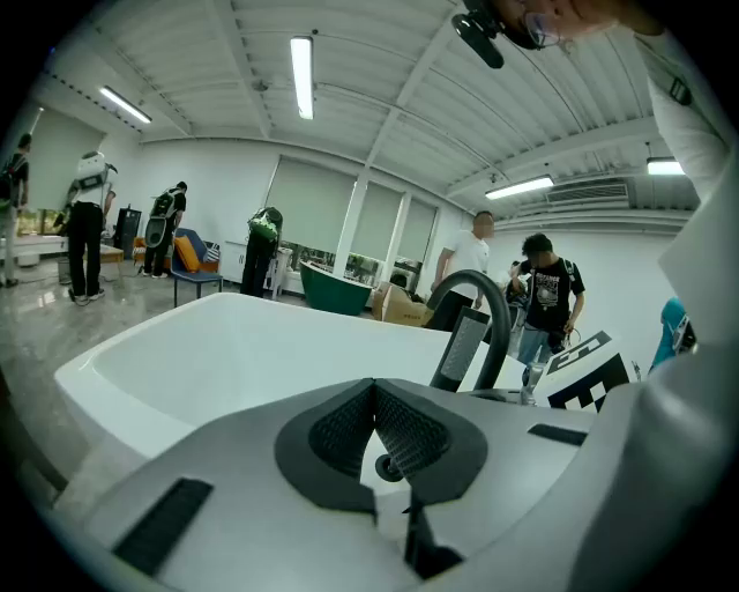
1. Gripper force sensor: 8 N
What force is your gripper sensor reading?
8 N
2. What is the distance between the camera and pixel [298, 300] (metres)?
It's roughly 2.80m from the lens.
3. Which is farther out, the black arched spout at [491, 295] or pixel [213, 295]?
Pixel [213, 295] is more distant.
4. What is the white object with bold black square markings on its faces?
A box with printed markers
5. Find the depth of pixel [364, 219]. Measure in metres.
3.20m from the camera.
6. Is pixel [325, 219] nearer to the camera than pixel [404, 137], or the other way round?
The nearer one is pixel [404, 137].
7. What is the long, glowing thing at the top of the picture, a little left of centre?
A ceiling light
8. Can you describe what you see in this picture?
Past your gripper there is a white bathtub with a black arched faucet, in a bright room where several people are standing, some wearing backpacks.
